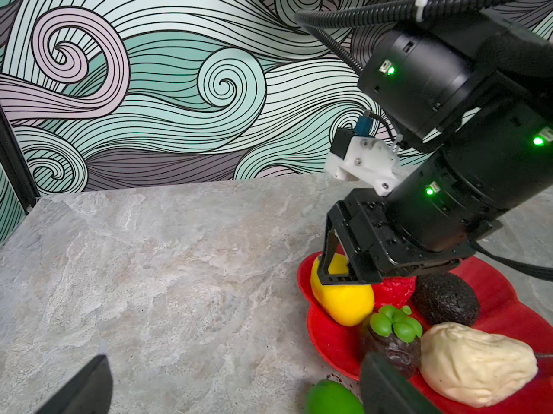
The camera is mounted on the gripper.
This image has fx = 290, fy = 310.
### Out of the spot at pixel <443, 365> and the spot at pixel <52, 55>, which one is the farther away? Answer in JSON.
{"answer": "spot at pixel <52, 55>"}

### Find the distance between the spot at pixel <384, 330> and the camera. (in m) Answer in JSON.
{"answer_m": 0.307}

### What's the camera depth reading for the spot at pixel <410, 109>? (in m) Answer in JSON.
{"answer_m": 0.204}

### From this vantage point, how far off is the spot at pixel <498, 143>? (in m) Answer in JSON.
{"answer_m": 0.185}

